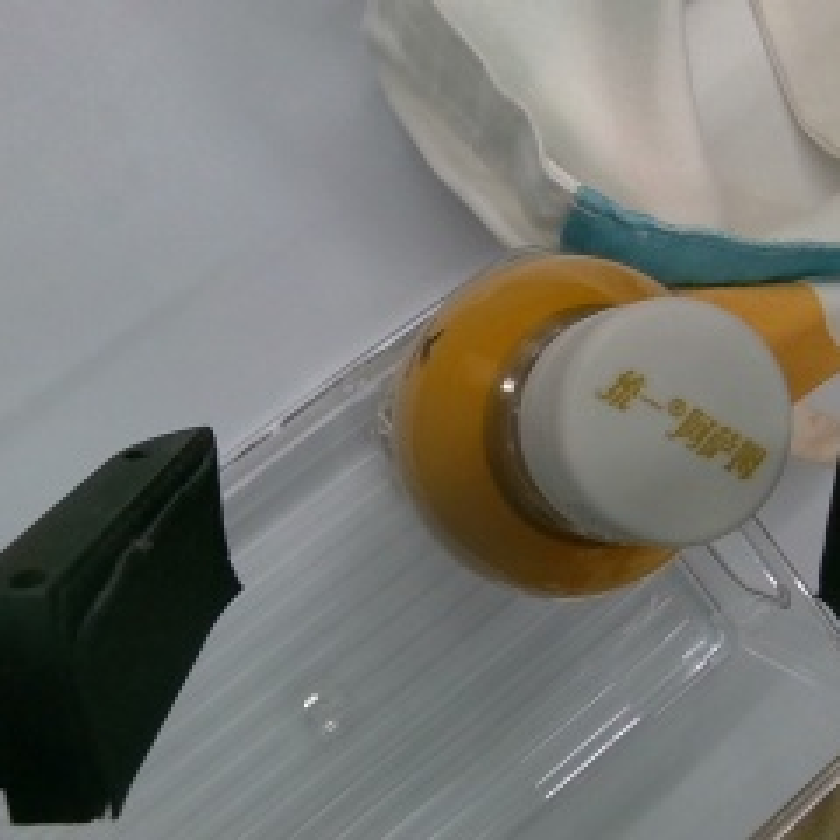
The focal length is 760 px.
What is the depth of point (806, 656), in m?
0.274
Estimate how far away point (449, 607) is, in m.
0.256
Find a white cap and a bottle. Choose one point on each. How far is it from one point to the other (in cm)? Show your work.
White cap: pixel (659, 435), depth ≈ 8.8 cm
Bottle: pixel (460, 449), depth ≈ 11.9 cm
Offset across the image ≈ 2.3 cm
Depth offset = 11.9 - 8.8 = 3.1 cm
Distance = sqrt(offset across the image^2 + depth offset^2) = sqrt(2.3^2 + 3.1^2) = 3.9 cm
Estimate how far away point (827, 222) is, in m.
0.215
